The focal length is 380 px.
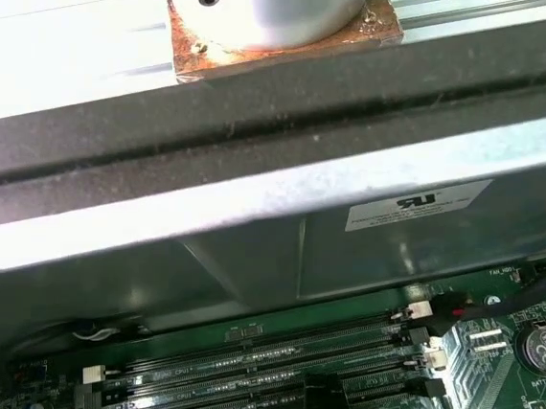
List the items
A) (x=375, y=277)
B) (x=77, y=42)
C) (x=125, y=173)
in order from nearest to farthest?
(x=125, y=173)
(x=375, y=277)
(x=77, y=42)

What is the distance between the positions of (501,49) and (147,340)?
179mm

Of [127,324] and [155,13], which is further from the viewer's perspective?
[155,13]

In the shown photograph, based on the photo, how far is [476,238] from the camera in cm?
12.5

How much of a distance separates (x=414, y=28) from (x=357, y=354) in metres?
0.225

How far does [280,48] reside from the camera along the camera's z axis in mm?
254

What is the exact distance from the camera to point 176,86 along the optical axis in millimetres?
44

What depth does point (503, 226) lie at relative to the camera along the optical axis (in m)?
0.117

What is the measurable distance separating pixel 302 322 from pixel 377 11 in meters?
0.216

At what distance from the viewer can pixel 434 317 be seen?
15.7cm

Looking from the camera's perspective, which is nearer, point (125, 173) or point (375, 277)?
point (125, 173)

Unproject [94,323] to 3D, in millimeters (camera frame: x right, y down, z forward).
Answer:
(-72, 48, 152)

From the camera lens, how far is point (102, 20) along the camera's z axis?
0.290m

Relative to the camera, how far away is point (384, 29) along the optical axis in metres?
0.257

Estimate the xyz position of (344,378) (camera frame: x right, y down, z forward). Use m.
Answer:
(0.032, 0.078, 0.166)

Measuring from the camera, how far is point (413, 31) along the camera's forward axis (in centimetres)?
26.7

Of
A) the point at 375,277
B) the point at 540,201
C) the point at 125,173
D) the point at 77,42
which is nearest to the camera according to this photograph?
the point at 125,173

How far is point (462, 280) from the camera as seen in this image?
0.595 ft

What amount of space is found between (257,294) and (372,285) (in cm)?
6.1

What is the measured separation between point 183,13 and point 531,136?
0.877 feet

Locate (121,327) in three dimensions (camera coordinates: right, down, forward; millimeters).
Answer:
(-66, 54, 164)

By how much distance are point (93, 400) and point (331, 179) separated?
6.24 inches

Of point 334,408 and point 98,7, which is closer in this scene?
point 334,408
